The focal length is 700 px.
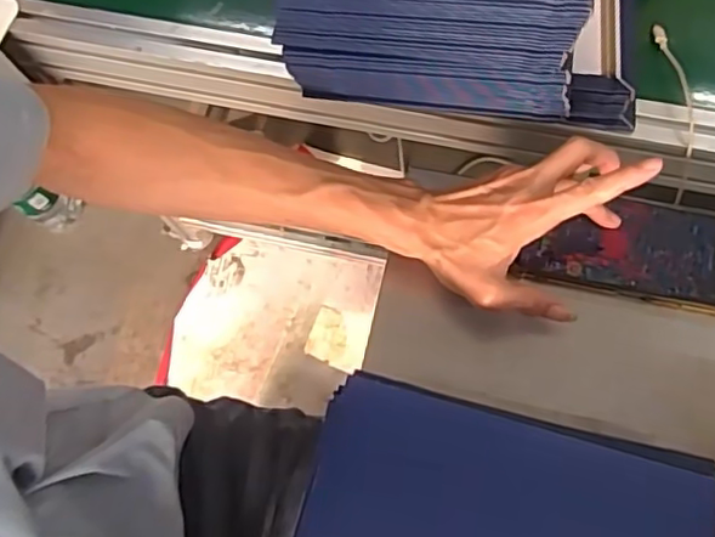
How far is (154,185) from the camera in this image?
0.466 metres

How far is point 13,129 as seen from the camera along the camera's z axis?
382 mm

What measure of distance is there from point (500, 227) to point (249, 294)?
90.9cm

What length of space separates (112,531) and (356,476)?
186 mm

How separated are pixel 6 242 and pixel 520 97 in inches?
45.83

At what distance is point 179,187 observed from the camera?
46.9 centimetres

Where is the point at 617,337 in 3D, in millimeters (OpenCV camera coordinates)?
(200, 51, 532)

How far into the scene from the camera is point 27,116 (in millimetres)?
398

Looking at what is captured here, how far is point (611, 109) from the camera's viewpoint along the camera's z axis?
56.5cm

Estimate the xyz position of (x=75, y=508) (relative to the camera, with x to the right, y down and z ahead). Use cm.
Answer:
(-17.6, 14.8, 48.7)

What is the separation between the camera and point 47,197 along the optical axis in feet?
4.323

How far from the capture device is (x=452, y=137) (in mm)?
663

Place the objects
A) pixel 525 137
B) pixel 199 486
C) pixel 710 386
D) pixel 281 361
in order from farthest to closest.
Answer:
pixel 281 361
pixel 525 137
pixel 199 486
pixel 710 386

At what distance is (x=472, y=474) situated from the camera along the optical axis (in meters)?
0.405

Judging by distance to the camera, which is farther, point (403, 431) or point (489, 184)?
point (489, 184)

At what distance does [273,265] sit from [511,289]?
0.908 metres

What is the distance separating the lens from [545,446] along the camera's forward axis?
0.399 meters

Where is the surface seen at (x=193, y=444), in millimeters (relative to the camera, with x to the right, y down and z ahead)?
(-121, 129, 568)

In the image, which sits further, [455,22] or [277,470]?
[277,470]

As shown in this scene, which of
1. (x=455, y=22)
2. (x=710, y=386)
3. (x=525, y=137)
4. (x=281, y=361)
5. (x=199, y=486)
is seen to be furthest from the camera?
(x=281, y=361)

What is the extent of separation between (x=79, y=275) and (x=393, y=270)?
96.0 centimetres

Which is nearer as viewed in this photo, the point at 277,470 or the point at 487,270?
the point at 487,270

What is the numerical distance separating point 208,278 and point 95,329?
21.0 cm
